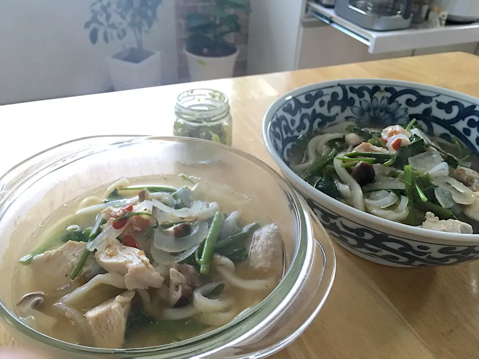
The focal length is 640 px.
Prompt: Work out how far the glass jar is from the camera's viewpoint. (Unit: m) Round it.
Response: 0.72

Prompt: How wide do my fingers need to spread to hold the glass jar in m? Round it.
Response: 0.06

